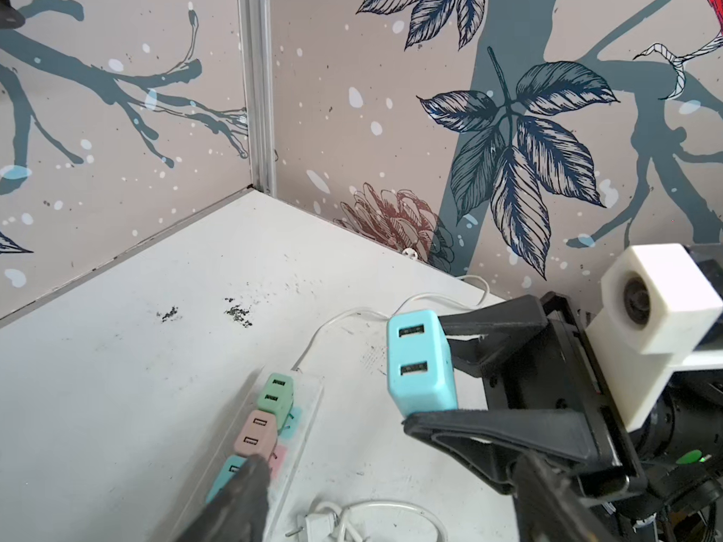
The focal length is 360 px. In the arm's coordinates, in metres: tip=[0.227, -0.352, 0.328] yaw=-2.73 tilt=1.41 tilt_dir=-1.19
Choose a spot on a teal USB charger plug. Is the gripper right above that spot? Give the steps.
Teal USB charger plug: pixel (419, 378)
Spot straight below the gripper: below the image
Error right in the image ≈ 0.019 m
Error up in the image ≈ 0.052 m
Image right, in the arm's axes = (cos(yaw), sin(yaw)) = (cos(-2.73), sin(-2.73)) = (-0.916, -0.400)
Image up, in the arm's axes = (-sin(yaw), cos(yaw)) = (0.400, -0.916)
Move = error right × image right + error up × image up = 0.019 × (-0.916, -0.400) + 0.052 × (0.400, -0.916) = (0.003, -0.055) m
New position = tip + move = (0.227, -0.352) + (0.003, -0.055) = (0.230, -0.407) m
Length of the move = √(0.003² + (-0.055)²) = 0.055 m
Lined up (within 0.02 m)? 0.055 ≥ 0.02, so no
